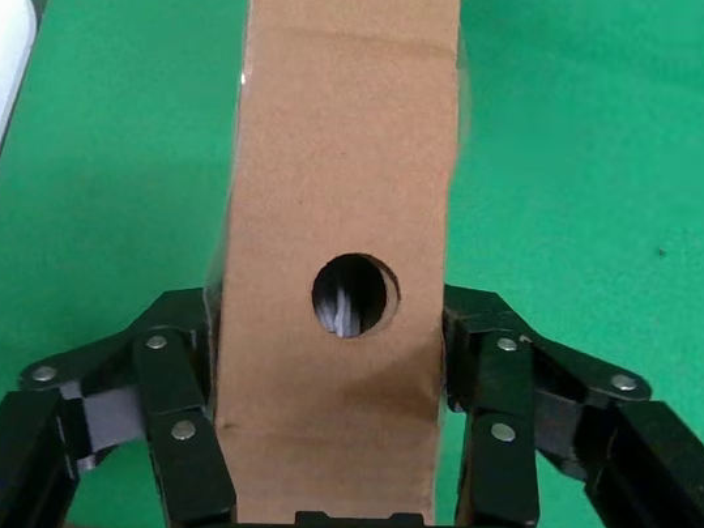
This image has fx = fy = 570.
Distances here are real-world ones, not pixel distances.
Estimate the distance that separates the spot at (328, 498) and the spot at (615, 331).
32.5 cm.
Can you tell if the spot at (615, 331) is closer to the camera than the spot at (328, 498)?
Nope.
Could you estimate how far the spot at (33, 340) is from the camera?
35.4 cm.
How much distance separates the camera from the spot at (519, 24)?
41.5 cm.
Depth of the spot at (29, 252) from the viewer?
36.7 cm.
